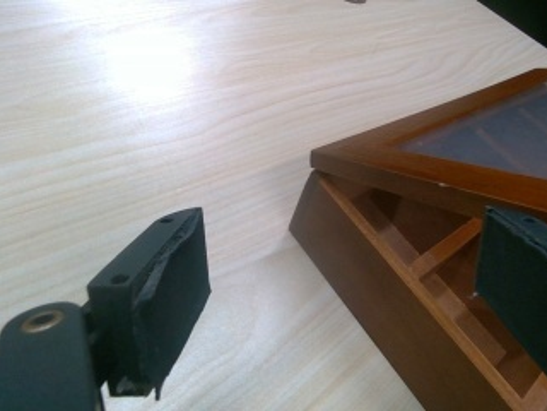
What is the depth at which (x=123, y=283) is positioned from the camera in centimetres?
6.7

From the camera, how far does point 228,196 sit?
0.226 metres

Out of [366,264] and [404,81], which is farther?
[404,81]

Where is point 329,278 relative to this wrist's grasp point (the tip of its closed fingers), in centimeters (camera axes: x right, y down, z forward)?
(1.1, 3.2, 8.9)

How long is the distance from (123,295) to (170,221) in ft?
0.089

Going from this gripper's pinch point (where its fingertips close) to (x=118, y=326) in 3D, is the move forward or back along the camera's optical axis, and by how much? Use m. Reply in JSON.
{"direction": "back", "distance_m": 0.045}

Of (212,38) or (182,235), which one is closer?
(182,235)

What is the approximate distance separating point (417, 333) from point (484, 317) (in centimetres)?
7.5

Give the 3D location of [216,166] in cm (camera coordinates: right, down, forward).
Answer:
(-3.5, -2.4, 23.8)

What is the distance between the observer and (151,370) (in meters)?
0.071

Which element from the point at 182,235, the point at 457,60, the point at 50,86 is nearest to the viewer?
the point at 182,235

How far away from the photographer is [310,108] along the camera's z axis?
294 mm

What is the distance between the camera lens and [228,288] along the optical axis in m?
0.191

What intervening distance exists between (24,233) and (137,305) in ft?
0.508

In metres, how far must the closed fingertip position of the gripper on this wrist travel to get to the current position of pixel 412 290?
0.063

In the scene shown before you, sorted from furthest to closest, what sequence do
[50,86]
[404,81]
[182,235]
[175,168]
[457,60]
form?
[457,60]
[404,81]
[50,86]
[175,168]
[182,235]

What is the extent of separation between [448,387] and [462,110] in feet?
0.576

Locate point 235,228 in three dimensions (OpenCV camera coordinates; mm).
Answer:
(-21, 13, 213)

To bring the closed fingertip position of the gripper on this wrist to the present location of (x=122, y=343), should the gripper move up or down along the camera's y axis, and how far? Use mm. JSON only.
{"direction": "down", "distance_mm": 17}

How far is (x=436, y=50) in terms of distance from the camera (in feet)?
1.343

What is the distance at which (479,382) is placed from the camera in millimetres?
137

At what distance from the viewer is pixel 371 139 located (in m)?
0.195

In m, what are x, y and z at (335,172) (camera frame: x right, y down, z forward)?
(0.030, -0.016, 0.177)

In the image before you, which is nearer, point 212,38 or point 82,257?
point 82,257

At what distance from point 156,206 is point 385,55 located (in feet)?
0.948

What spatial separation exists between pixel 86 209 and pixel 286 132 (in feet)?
0.456

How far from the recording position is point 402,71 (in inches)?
14.31
